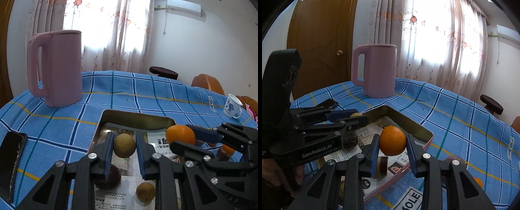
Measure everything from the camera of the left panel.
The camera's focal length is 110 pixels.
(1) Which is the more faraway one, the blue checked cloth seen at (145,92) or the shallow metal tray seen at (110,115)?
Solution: The blue checked cloth is the more distant one.
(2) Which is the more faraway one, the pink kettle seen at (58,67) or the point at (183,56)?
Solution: The point at (183,56) is the more distant one.
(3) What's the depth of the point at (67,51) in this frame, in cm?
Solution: Around 22.6 centimeters.
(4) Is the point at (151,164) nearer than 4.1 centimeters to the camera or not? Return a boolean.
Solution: false
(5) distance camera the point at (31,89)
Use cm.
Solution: Its depth is about 17.9 centimeters.
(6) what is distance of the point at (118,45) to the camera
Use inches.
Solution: Approximately 53.3 inches.
